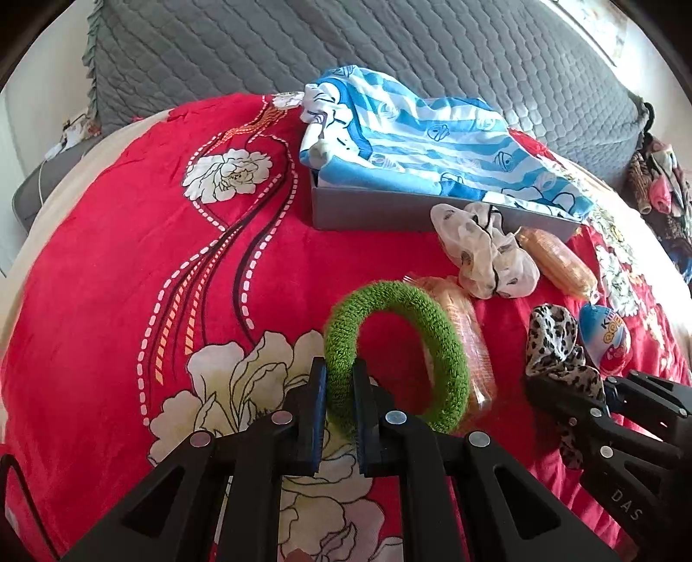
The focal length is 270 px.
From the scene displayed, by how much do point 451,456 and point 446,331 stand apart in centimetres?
6.1

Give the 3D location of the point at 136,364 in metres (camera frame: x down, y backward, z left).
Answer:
(0.038, -0.114, 0.116)

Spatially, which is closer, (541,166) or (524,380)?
(524,380)

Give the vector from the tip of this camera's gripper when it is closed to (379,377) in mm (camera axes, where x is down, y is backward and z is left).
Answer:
(10, -10, -21)

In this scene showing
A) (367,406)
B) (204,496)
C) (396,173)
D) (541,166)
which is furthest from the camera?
(541,166)

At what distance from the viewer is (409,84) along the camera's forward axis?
17.98 inches

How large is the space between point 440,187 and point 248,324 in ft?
0.564

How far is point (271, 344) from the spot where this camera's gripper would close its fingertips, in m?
0.043

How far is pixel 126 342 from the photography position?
11.9cm

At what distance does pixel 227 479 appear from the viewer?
64 millimetres

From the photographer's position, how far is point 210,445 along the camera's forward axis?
63mm

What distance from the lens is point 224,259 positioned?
166mm

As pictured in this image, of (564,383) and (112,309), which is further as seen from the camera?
(112,309)

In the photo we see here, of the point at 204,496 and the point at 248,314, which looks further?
the point at 248,314

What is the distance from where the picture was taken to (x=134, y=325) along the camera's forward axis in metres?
0.127

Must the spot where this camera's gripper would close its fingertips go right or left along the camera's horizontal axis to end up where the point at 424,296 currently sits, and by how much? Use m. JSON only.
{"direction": "right", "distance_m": 0.039}

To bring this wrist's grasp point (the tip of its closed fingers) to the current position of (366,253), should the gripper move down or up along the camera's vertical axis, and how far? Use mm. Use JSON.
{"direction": "up", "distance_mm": 66}

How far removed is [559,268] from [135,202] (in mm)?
378

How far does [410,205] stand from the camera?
188 millimetres

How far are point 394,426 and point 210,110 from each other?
0.460 meters

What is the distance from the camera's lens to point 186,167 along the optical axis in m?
0.210

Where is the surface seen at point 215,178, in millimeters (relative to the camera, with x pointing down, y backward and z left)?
(-108, -209, 116)

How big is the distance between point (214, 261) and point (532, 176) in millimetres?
373

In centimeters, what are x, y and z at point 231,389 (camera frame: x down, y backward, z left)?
(4.8, -12.4, 5.7)

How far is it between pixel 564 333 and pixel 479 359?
0.211 feet

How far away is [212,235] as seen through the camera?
6.85 inches

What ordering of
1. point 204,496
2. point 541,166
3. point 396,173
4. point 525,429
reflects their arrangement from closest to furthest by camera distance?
point 204,496
point 525,429
point 396,173
point 541,166
